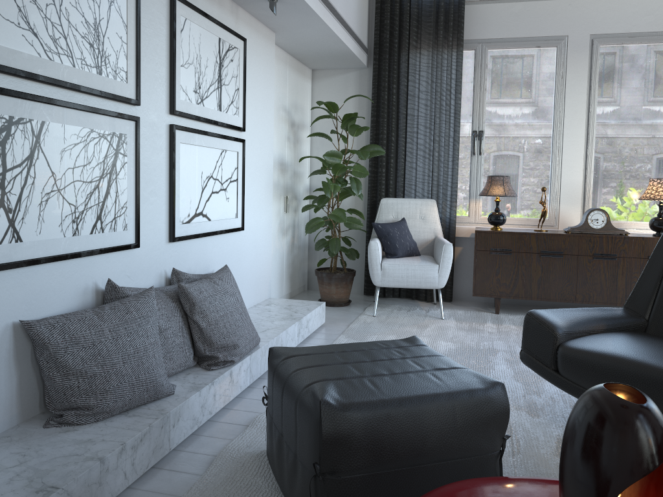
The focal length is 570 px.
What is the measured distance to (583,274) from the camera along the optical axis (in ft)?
13.0

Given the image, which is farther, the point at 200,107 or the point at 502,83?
the point at 502,83

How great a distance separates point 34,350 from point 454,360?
201cm

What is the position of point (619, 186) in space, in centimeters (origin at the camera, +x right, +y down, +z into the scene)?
(218, -29, 435)

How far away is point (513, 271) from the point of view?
4.08m

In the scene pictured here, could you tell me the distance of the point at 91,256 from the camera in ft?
6.74

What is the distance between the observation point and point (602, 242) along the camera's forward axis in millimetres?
3923

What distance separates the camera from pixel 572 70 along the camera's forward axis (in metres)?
4.36

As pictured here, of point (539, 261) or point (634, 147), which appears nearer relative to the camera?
point (539, 261)

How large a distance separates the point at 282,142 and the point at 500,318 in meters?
2.02

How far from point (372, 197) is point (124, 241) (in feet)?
9.01

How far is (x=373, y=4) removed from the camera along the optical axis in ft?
15.5

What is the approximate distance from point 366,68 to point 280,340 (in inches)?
106

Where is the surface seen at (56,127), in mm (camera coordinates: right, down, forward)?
(-883, -315, 1839)

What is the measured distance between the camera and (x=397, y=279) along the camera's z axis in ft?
13.0

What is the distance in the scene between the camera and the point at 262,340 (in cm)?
277

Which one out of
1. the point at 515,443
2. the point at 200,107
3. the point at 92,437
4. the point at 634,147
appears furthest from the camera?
the point at 634,147

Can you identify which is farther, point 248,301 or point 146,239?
point 248,301

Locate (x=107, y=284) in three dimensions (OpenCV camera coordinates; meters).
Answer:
(-0.81, 0.21, 2.08)

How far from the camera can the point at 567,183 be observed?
442 centimetres

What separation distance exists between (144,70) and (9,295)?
3.47 ft

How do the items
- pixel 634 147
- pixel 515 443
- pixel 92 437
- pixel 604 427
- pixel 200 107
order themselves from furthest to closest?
1. pixel 634 147
2. pixel 200 107
3. pixel 515 443
4. pixel 92 437
5. pixel 604 427

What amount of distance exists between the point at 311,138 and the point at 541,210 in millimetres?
1967
